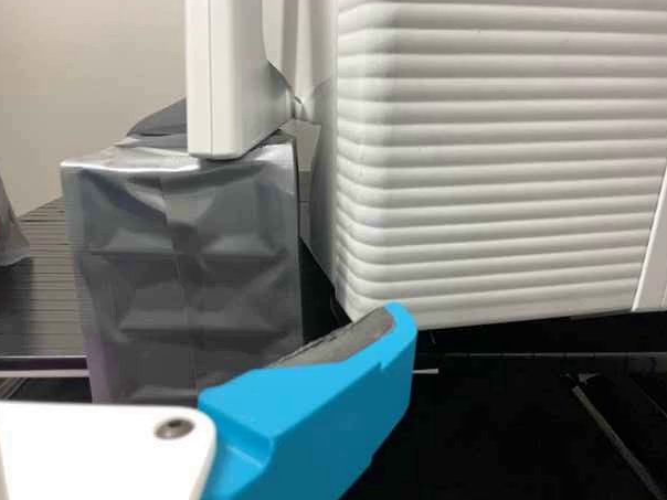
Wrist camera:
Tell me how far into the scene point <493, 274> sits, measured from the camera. Around 20.0 centimetres
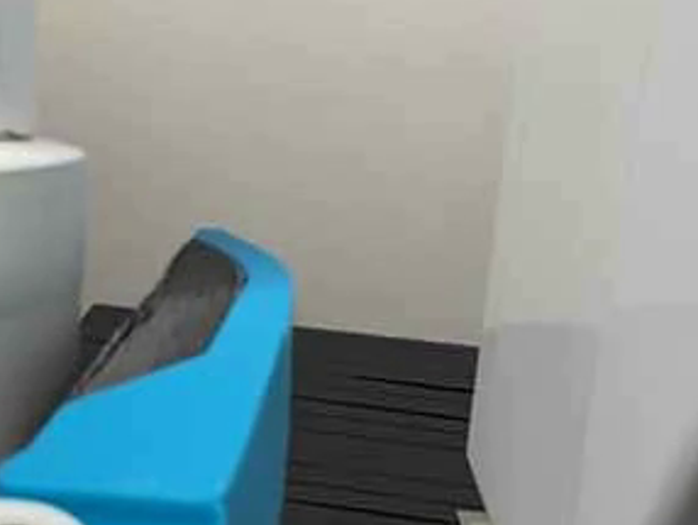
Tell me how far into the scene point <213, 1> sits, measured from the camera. Around 75.5 centimetres
